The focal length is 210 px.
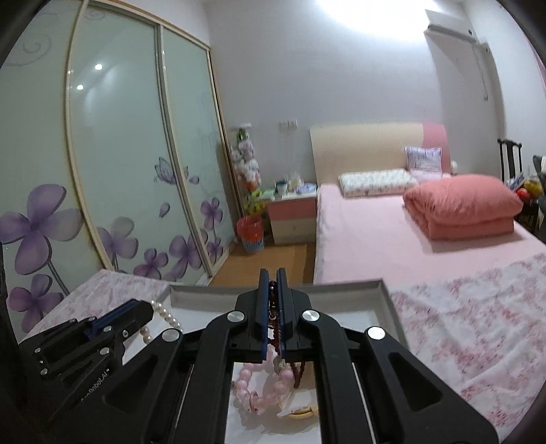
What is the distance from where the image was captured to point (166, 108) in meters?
1.195

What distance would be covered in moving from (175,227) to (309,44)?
2077 millimetres

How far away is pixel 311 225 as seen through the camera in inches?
72.67

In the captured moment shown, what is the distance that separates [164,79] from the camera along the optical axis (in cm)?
111.2

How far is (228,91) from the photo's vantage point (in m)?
1.876

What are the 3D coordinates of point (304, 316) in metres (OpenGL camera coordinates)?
(0.013, -0.038, -0.077)

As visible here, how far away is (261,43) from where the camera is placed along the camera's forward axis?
159.9 centimetres

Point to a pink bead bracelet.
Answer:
(256, 386)

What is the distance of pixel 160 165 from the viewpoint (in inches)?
48.22

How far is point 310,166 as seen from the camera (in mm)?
1998

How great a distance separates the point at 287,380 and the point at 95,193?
1.084 metres

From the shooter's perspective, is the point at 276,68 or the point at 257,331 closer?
the point at 257,331

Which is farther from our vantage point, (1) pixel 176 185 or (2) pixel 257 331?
(1) pixel 176 185

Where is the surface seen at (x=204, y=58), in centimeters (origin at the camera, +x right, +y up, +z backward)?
(-71.9, 172.1, -163.4)

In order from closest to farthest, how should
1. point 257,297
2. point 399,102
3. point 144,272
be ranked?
point 257,297, point 144,272, point 399,102

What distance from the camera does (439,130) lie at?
146.6 cm

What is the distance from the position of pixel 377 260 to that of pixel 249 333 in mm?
882

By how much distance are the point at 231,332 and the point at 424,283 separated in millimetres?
299
